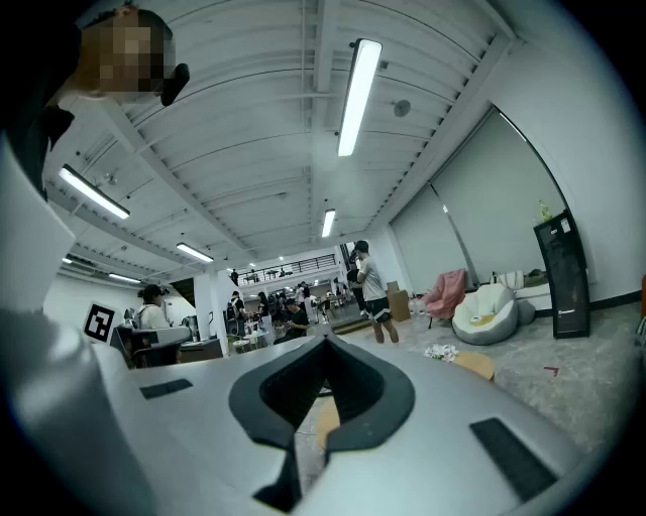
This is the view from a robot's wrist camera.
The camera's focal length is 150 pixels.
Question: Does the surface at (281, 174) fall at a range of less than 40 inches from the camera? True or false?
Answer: False

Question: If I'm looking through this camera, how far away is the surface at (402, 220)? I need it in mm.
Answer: Looks like 3489 millimetres.

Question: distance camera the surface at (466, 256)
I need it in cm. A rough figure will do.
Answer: Maybe 201 centimetres.

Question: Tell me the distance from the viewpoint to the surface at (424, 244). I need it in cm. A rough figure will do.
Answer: 295 centimetres or so.

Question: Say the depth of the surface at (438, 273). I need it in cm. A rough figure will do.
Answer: Estimated at 268 centimetres.

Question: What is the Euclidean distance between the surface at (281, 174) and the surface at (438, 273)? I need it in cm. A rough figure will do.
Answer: Straight line: 338 centimetres.

